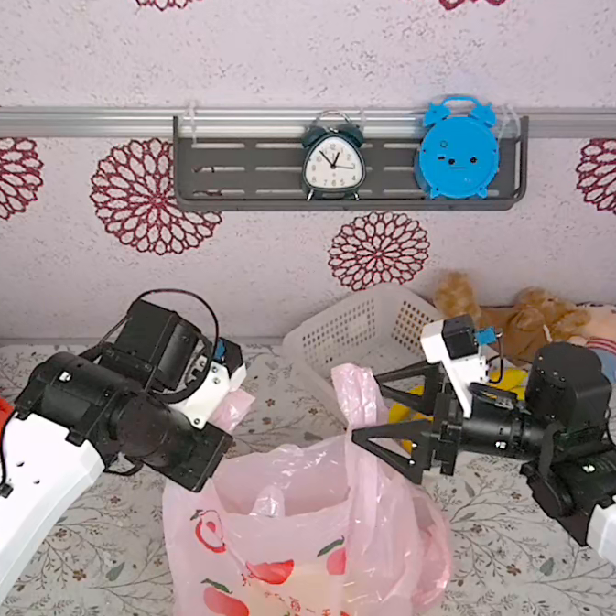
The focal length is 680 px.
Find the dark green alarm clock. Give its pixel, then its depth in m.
(333, 159), 0.918 m
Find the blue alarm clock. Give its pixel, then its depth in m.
(459, 153), 0.911 m
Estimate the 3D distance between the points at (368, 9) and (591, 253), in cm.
56.7
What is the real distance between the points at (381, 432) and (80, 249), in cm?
69.3
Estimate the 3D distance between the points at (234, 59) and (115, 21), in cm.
15.7
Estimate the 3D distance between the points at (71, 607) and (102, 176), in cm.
62.9
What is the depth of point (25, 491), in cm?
46.1
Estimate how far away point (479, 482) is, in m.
1.050
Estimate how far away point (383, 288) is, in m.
1.188
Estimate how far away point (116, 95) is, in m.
0.934
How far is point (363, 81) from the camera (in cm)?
92.2
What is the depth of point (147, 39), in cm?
87.7
